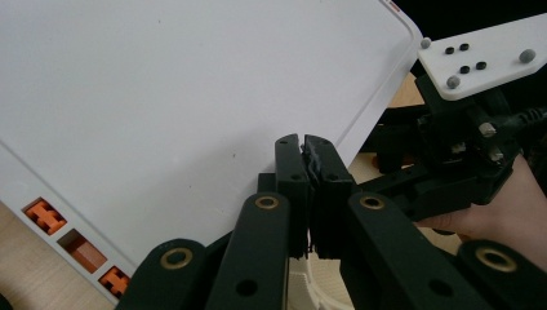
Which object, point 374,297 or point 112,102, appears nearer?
point 374,297

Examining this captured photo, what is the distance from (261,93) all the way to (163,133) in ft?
0.154

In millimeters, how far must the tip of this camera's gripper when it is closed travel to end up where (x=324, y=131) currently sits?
27

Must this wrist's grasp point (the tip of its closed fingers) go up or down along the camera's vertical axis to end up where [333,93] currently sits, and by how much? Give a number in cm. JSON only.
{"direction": "up", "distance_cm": 3.4}

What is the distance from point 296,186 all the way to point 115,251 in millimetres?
53

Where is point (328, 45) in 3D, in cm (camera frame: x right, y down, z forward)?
(3.1, -6.2, 15.9)

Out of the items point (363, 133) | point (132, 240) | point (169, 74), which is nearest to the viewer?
point (132, 240)

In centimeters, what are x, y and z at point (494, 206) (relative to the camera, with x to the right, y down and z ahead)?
(14.0, 3.2, 17.6)

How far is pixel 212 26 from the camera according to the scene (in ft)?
0.428

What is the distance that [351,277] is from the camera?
0.076 metres

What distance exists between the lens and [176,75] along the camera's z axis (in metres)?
0.112

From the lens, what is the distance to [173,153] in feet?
0.325

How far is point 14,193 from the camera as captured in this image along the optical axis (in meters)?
0.074

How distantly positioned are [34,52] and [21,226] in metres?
0.175

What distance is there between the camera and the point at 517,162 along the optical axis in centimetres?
16.8

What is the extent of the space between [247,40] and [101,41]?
0.203 ft

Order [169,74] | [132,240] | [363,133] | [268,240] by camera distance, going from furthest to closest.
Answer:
1. [363,133]
2. [169,74]
3. [132,240]
4. [268,240]

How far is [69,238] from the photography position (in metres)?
0.076

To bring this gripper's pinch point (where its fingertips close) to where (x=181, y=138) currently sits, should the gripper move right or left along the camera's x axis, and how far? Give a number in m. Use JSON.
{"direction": "left", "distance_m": 0.044}

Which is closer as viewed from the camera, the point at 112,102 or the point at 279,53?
the point at 112,102

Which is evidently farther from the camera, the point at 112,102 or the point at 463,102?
the point at 463,102

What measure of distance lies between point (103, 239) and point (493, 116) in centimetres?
17.7

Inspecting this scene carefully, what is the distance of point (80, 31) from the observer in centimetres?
10.2

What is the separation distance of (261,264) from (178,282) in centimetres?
1.5

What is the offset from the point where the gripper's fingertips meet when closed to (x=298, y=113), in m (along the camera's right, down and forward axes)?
(0.002, -0.021, 0.018)

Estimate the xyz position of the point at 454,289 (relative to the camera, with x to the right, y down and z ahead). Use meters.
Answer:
(0.030, 0.022, 0.045)

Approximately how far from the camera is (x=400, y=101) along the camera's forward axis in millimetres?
464
